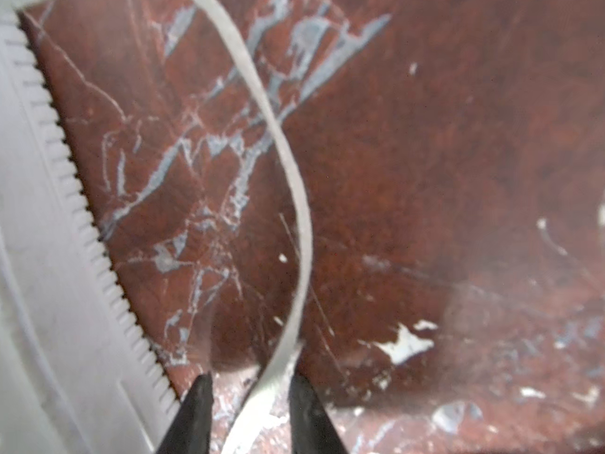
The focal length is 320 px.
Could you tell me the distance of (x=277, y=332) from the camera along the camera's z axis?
94 mm

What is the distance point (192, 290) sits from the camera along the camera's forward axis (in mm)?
93

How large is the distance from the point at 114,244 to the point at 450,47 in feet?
0.323

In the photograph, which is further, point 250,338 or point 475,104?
point 250,338

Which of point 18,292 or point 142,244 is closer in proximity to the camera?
point 18,292

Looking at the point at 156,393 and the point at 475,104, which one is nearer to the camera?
the point at 475,104

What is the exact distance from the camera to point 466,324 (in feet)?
0.282

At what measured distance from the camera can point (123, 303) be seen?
0.312 feet

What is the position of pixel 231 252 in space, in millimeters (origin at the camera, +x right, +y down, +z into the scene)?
(-20, 7, 87)

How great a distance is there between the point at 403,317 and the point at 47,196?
9.7 centimetres

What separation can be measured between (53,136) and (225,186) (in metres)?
0.050

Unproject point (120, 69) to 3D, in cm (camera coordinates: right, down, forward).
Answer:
(-4.7, -3.8, 7.3)

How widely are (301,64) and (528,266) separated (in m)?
0.065

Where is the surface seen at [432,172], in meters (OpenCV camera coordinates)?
(0.027, -0.011, 0.075)

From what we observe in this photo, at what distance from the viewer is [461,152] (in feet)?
0.239

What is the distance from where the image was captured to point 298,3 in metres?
0.066

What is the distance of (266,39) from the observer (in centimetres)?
6.8

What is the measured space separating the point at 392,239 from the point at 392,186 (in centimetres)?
1.2

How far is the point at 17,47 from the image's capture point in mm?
67

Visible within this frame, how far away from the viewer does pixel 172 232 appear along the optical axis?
87 millimetres
